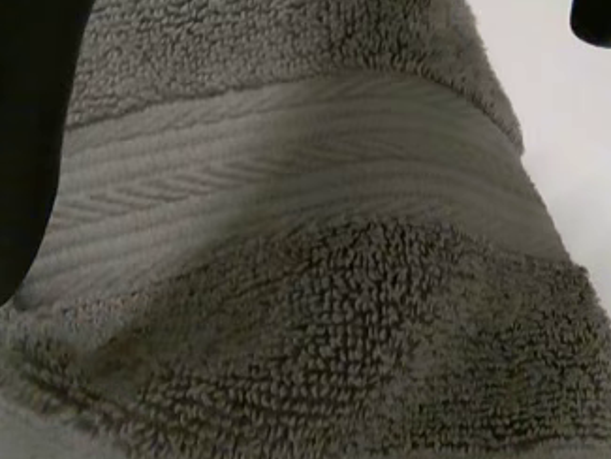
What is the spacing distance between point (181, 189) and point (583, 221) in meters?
0.200

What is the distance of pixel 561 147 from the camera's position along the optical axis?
340 millimetres

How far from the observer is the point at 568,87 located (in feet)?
1.229

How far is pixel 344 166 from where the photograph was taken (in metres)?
0.176

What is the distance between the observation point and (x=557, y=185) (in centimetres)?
32.1

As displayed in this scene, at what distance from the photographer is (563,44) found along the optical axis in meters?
0.404

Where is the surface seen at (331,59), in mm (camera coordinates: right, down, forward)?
(7, -42, 184)

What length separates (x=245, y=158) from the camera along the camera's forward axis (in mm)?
177

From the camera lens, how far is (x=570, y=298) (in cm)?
18.8

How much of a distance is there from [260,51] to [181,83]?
0.82 inches

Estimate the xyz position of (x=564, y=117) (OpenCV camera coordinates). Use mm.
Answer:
(128, -55, 355)

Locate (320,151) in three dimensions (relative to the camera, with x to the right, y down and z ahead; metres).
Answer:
(0.004, -0.019, 0.177)

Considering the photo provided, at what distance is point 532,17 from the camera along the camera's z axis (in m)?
0.415

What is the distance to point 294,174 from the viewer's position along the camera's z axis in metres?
0.175
